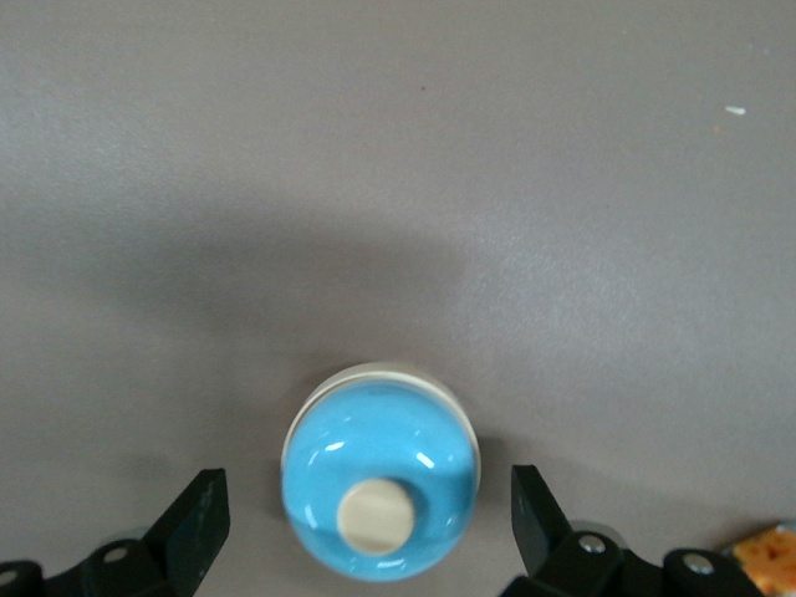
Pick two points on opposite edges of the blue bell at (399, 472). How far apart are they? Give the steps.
Actual span: about 5.6 cm
Opposite edges: (282, 472), (479, 472)
Span in pixels = 479 - 282 = 197 px
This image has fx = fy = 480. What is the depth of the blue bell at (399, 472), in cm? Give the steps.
Distance from the camera = focal length * actual span / span in pixels = 480 * 5.6 / 197 = 13.6 cm
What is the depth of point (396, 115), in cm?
15.8
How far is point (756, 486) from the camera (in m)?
0.164
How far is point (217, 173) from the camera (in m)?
0.159
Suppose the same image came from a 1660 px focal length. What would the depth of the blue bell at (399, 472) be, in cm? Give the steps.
Distance from the camera = focal length * actual span / span in pixels = 1660 * 5.6 / 197 = 47.2 cm
